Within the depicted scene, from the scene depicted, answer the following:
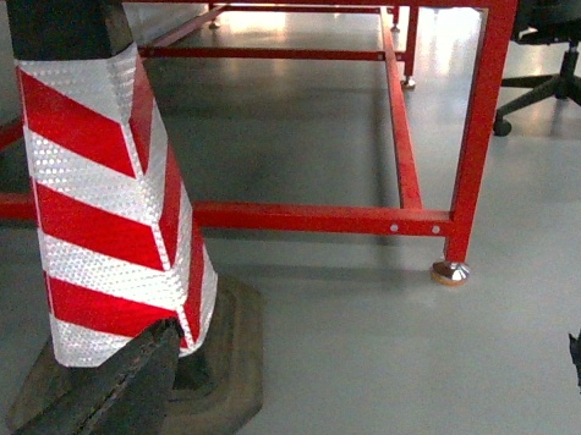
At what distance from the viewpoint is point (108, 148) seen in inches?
23.36

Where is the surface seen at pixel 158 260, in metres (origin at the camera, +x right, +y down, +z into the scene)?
(-0.172, 0.057, 0.657)

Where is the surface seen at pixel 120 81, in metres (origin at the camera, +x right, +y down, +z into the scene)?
(-0.194, -0.156, 0.579)

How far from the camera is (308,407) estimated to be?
757 millimetres

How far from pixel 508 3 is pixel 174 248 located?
60.2 cm

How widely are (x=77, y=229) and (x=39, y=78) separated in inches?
7.17

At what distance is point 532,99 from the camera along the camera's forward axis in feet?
5.403

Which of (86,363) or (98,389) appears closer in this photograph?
(98,389)

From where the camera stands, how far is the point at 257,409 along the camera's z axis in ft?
2.464

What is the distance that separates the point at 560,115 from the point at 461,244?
3.986ft

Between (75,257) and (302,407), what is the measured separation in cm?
39.7

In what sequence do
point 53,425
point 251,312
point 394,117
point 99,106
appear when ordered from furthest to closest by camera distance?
point 394,117
point 251,312
point 99,106
point 53,425

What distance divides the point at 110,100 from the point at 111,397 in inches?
21.55

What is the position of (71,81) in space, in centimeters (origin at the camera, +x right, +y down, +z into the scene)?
(-24.2, -15.1, 56.3)

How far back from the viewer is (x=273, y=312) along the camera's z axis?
94.4cm

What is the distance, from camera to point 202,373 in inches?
29.55

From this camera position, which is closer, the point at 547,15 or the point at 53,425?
the point at 53,425

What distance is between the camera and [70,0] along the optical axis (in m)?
0.533

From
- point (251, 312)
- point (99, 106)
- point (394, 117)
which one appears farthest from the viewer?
point (394, 117)

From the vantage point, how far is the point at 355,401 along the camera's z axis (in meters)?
0.764

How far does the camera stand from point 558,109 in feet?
6.193

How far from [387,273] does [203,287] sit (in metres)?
0.417

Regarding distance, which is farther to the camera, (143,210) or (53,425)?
(143,210)
